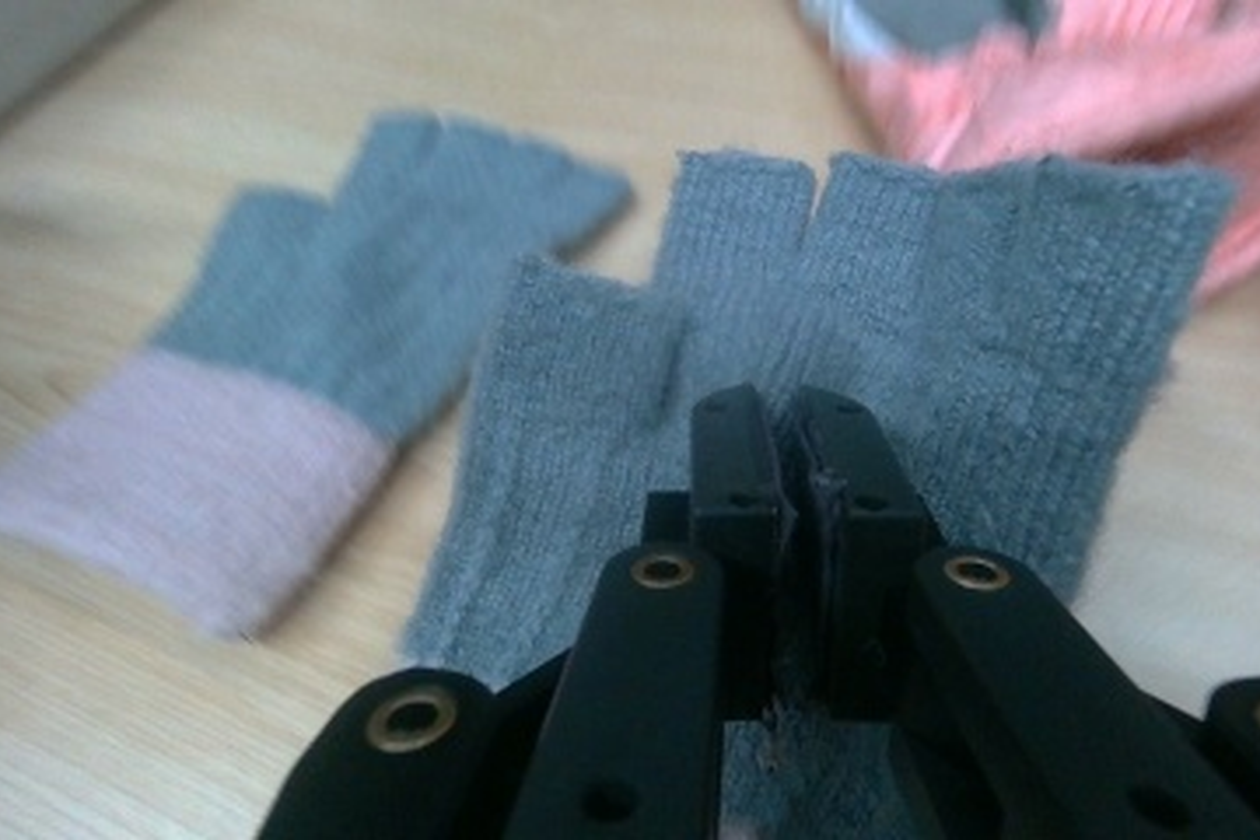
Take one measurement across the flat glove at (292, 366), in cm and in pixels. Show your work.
Actual size ≈ 15.0 cm
Edge pixels: (109, 569), (505, 134)
Size in the image = √((505 - 109)² + (569 - 134)²) = 588 px
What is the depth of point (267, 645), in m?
0.162
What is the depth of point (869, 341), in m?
0.104
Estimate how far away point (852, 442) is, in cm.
8.6
